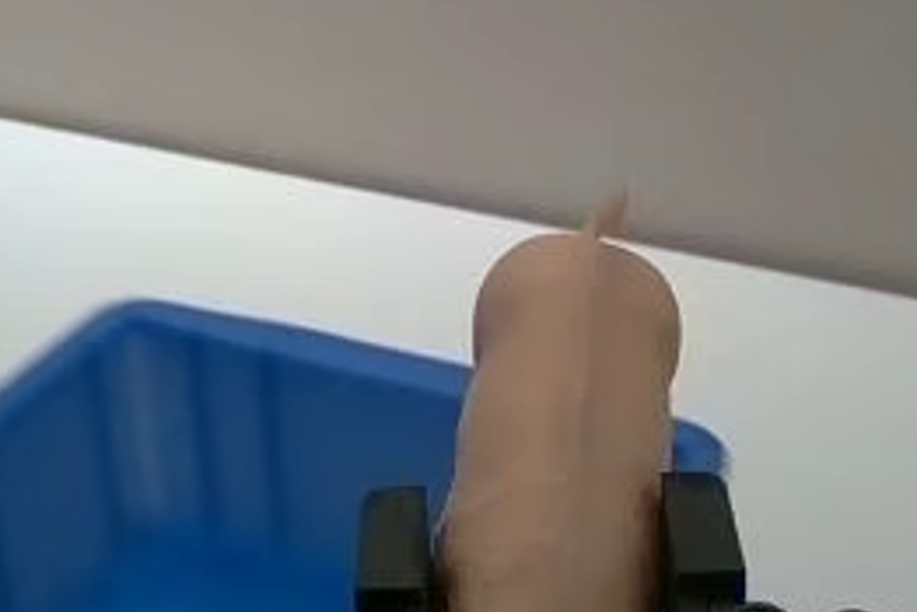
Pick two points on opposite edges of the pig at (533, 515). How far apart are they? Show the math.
Physical span ≈ 2.4 cm
Edge pixels: (444, 511), (651, 521)
Span in the image = √((651 − 444)² + (521 − 511)²) = 207 px
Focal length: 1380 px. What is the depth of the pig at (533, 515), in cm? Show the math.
Depth = focal length × physical span / span in the image = 1380 × 2.4 / 207 = 16.0 cm
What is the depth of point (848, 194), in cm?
54.2
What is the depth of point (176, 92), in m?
0.653
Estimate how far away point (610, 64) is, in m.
0.560
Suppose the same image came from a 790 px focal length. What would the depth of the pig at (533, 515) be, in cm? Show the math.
Depth = focal length × physical span / span in the image = 790 × 2.4 / 207 = 9.2 cm
